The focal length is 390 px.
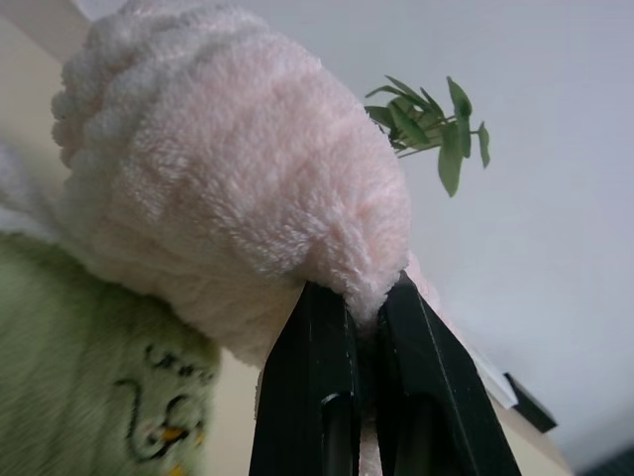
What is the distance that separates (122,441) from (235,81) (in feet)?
0.340

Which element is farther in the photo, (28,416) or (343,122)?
(28,416)

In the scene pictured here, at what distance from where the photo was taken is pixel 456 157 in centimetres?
47.7

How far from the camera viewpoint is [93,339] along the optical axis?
0.113m

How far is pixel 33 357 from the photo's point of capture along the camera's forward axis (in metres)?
0.101

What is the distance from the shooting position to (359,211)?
0.070 meters

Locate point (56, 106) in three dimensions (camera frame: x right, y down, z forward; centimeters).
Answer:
(-7.4, -3.8, 11.1)

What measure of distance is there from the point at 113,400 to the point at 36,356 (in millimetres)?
23

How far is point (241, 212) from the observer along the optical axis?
0.229 ft

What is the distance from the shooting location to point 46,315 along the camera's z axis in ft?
0.355

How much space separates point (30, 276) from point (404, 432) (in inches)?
4.39

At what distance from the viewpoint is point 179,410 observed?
12.5 centimetres

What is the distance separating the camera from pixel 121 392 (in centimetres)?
11.2

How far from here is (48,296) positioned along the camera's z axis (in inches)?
4.39

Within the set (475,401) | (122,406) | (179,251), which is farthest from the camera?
(122,406)

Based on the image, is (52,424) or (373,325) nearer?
(373,325)

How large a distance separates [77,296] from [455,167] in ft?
1.497

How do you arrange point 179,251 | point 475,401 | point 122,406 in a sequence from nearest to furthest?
point 475,401
point 179,251
point 122,406

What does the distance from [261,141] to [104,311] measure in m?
0.084

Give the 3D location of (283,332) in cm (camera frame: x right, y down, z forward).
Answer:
(-0.5, 1.5, 6.4)

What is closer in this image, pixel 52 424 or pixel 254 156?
pixel 254 156

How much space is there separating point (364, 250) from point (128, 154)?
1.91 inches

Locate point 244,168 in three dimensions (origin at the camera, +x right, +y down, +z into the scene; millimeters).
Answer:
(-13, -13, 70)
